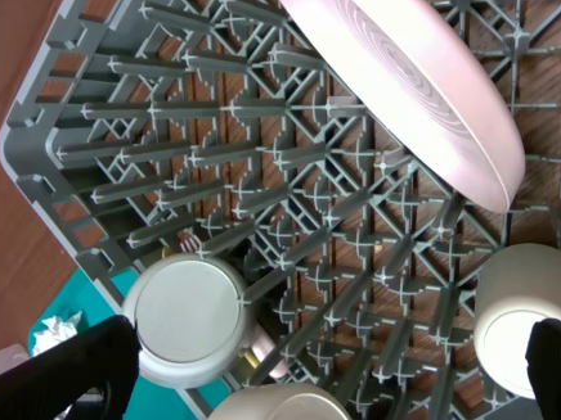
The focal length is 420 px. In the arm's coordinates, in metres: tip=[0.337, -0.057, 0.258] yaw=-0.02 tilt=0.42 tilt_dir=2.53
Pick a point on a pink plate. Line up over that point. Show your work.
Pink plate: pixel (382, 55)
Going straight down, the gripper lands at: (440, 184)
Gap right in the image ≈ -0.047 m
Gap up in the image ≈ 0.087 m
Image right, in the arm's axes = (cos(yaw), sin(yaw)) = (cos(-0.02), sin(-0.02)) = (1.000, -0.020)
Image up, in the arm's axes = (-sin(yaw), cos(yaw)) = (0.020, 1.000)
Move = gap right · image right + gap up · image up = -0.047 · (1.000, -0.020) + 0.087 · (0.020, 1.000) = (-0.045, 0.088) m
Goal = tip + move = (0.337, -0.057) + (-0.045, 0.088) = (0.292, 0.031) m
Distance to move = √((-0.045)² + 0.088²) = 0.099 m
Lined up to begin with (within 0.02 m)? 0.099 ≥ 0.02, so no
